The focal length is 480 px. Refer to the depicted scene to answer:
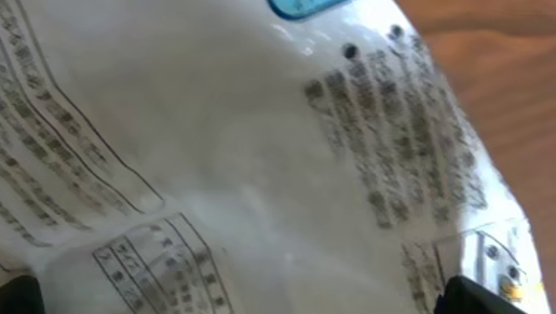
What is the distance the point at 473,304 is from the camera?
86 mm

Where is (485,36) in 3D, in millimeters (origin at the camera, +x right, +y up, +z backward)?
(64, 37, -152)

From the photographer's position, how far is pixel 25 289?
89mm

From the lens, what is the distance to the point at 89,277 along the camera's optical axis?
107 millimetres

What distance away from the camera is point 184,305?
0.11 m

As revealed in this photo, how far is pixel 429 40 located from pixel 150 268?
10.2 centimetres

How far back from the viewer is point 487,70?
0.503ft

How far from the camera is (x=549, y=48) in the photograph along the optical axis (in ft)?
0.53

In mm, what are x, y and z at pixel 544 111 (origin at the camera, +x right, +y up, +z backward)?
(87, 15, -163)

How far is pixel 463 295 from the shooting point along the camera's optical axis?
0.09 metres

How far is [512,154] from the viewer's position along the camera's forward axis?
16.0 centimetres

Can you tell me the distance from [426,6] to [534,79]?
4.6 centimetres

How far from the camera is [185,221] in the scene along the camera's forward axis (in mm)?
106

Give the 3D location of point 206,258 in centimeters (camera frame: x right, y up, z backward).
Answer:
(-1.6, -2.3, -10.8)
